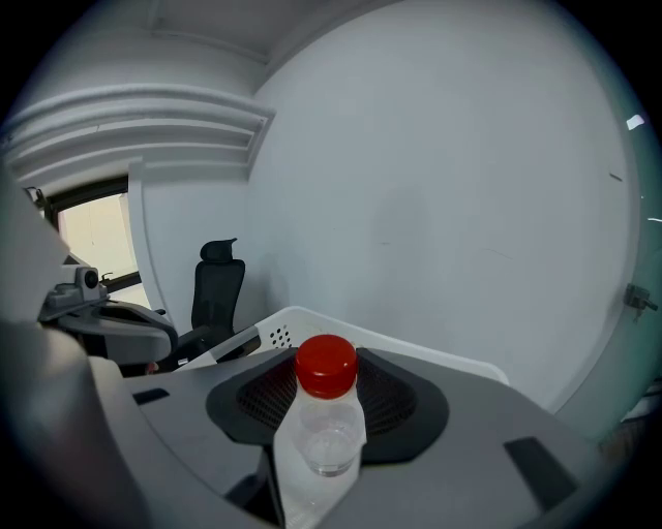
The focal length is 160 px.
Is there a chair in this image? Yes.
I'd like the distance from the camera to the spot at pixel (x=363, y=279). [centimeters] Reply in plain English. Seen from the camera, the spot at pixel (x=363, y=279) lies at a depth of 79.1 centimeters.
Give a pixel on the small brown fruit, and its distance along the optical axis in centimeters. This photo doesn't show any small brown fruit.
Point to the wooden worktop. I can't spot any wooden worktop.
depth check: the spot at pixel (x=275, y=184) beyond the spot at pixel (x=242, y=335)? Yes.
